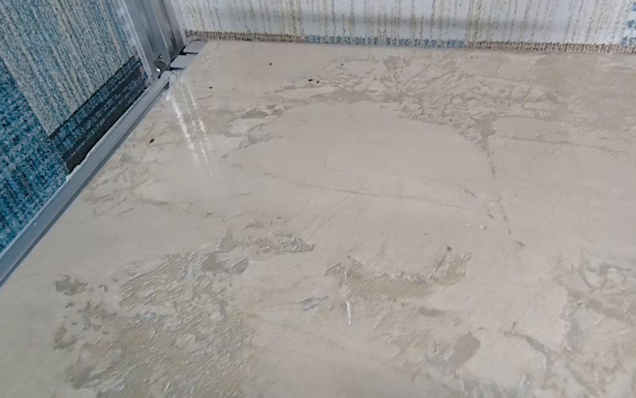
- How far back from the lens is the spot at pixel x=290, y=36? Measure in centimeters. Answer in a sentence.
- The camera sees the spot at pixel x=290, y=36 at a depth of 42.5 centimeters.
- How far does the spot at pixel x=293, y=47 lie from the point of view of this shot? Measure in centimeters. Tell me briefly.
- The depth of the spot at pixel x=293, y=47 is 41.0 centimeters.
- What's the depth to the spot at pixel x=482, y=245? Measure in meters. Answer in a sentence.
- The camera is separated from the spot at pixel x=482, y=245 by 0.226 meters.
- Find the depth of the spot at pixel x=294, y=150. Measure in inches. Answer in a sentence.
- The spot at pixel x=294, y=150 lies at roughly 11.9 inches from the camera.
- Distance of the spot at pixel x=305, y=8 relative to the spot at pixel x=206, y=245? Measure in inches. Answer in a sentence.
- The spot at pixel x=206, y=245 and the spot at pixel x=305, y=8 sit about 10.4 inches from each other.
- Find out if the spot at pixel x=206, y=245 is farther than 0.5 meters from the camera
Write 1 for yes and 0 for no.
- 0
